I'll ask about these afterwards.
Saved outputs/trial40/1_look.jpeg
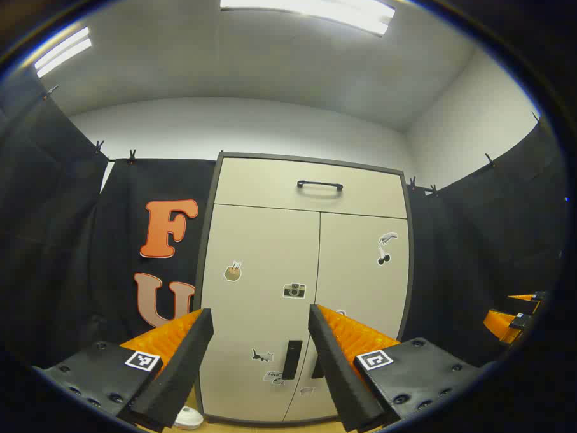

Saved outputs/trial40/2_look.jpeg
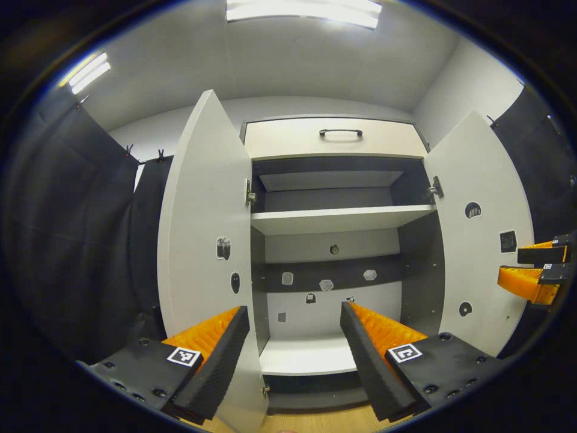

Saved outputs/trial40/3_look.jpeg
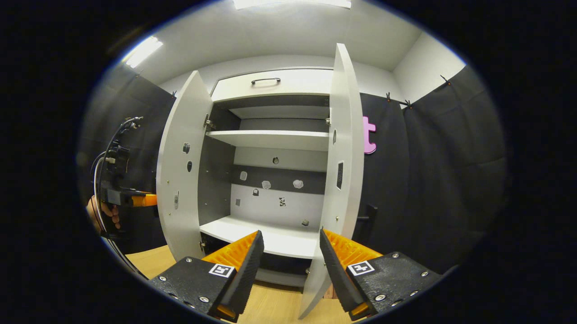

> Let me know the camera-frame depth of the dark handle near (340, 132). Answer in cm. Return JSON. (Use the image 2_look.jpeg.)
{"result_cm": 35}
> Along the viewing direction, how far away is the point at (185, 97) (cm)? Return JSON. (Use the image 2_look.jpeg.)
{"result_cm": 165}
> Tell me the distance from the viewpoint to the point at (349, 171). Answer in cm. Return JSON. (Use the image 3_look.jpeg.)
{"result_cm": 16}
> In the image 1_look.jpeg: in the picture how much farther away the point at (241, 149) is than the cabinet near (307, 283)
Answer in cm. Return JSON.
{"result_cm": 126}
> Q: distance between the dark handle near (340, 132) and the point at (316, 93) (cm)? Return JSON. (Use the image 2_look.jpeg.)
{"result_cm": 208}
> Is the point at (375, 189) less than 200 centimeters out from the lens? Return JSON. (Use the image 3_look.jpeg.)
{"result": true}
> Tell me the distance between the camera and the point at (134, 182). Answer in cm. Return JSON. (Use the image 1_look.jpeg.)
{"result_cm": 84}
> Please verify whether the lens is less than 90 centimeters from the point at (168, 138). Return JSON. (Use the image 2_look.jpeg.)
{"result": false}
